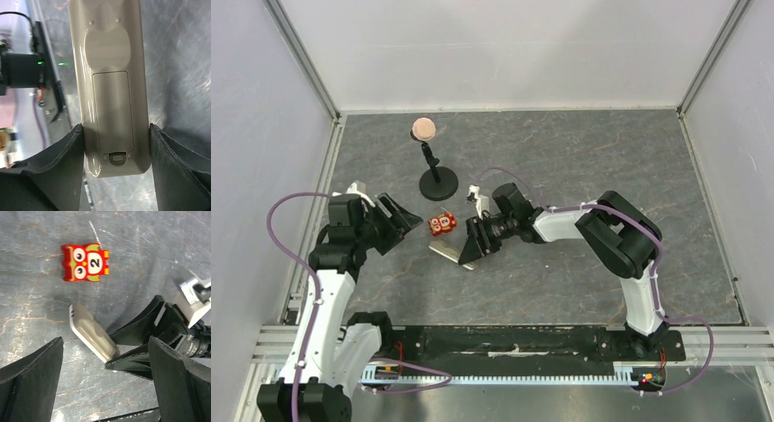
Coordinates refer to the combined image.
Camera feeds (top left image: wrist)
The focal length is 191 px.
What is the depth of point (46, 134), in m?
0.402
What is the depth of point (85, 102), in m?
0.130
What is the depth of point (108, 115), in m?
0.128
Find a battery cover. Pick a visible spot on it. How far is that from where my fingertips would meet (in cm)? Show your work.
Where the fingertips would meet: at (118, 128), depth: about 14.9 cm
Battery cover: at (112, 112), depth: about 12.7 cm
Forward = object depth - fingertip depth = 12.7 - 14.9 = -2.2 cm
Right of the fingertips: about -0.3 cm
Down from the fingertips: about -1.3 cm
Distance = sqrt(forward^2 + right^2 + down^2) = sqrt((-2.2)^2 + (-0.3)^2 + (-1.3)^2) = 2.6 cm
